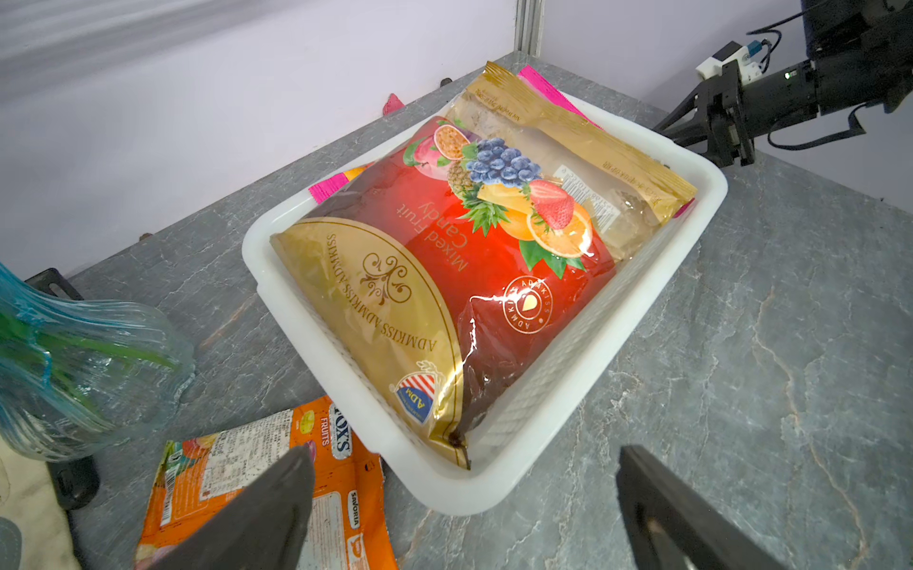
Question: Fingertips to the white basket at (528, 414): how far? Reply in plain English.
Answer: The white basket sits 105mm from the gripper's fingertips.

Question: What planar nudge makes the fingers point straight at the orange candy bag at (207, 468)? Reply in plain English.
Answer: The gripper is lined up with the orange candy bag at (207, 468) once it moves 189mm to the left and 137mm down.

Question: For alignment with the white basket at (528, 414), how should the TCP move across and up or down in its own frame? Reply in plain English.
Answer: To line the gripper up with the white basket at (528, 414) in its own frame, it should move 40mm to the right and 64mm down.

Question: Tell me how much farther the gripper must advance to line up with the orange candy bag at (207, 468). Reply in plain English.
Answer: Depth-wise, along the approach, the orange candy bag at (207, 468) lies in front of the fingers by 92mm.

